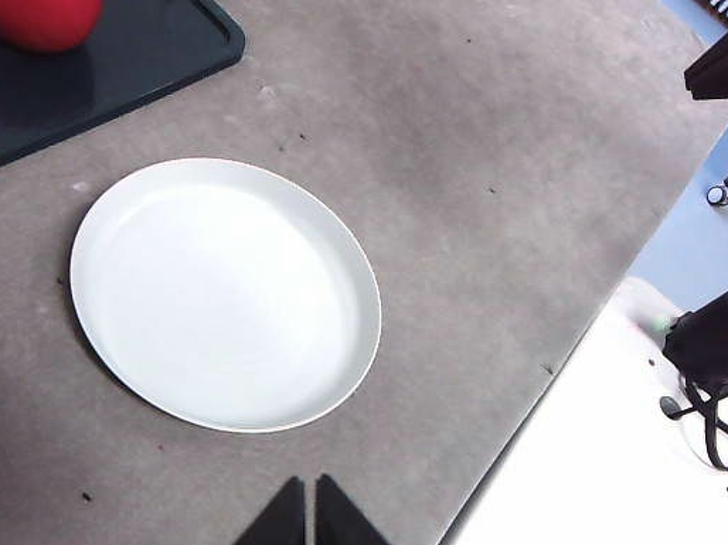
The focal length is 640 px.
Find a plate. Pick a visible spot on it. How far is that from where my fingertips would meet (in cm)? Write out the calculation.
Where the fingertips would meet: at (316, 494), depth ≈ 12.3 cm
Plate: at (225, 293), depth ≈ 39.4 cm
Forward = object depth - fingertip depth = 39.4 - 12.3 = 27.1 cm
Right of the fingertips ≈ -5.3 cm
Down from the fingertips ≈ -5.8 cm
Distance = sqrt(forward^2 + right^2 + down^2) = sqrt(27.1^2 + (-5.3)^2 + (-5.8)^2) = 28.2 cm
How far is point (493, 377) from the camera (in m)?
0.443
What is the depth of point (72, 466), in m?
0.320
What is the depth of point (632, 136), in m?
0.654
